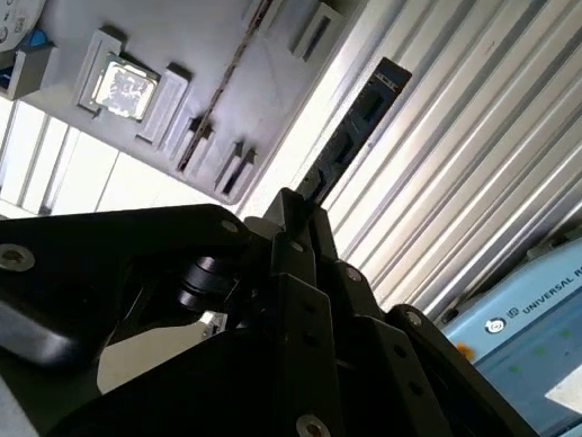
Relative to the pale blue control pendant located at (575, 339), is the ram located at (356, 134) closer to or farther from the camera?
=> Closer
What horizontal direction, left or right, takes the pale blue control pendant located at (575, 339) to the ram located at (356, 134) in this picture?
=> Left
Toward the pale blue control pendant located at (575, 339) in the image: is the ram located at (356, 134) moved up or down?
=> Down
